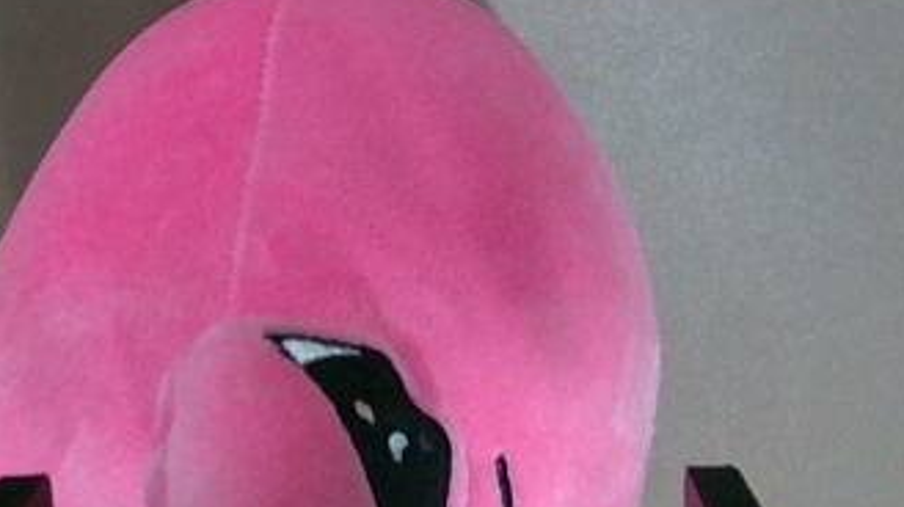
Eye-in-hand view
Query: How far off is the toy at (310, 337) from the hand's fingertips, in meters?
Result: 0.027 meters from the fingertips.
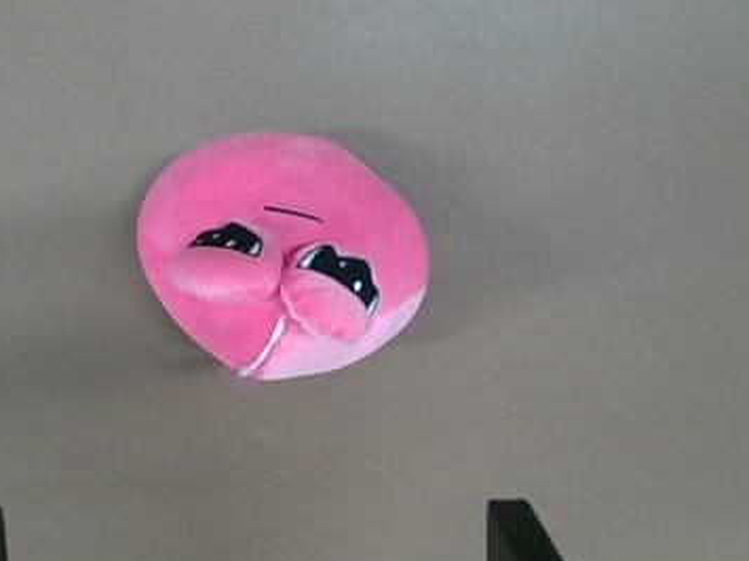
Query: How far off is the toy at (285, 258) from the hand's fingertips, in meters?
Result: 0.291 meters from the fingertips.
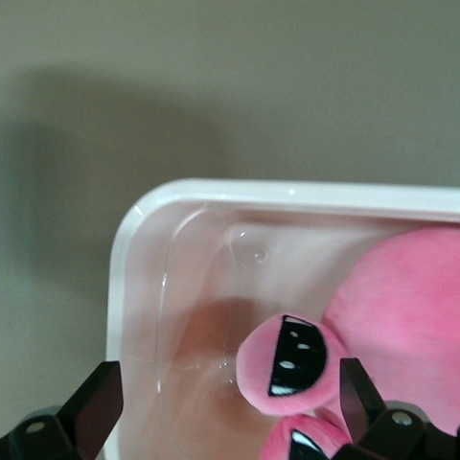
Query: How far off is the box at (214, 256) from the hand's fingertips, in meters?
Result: 0.196 meters from the fingertips.
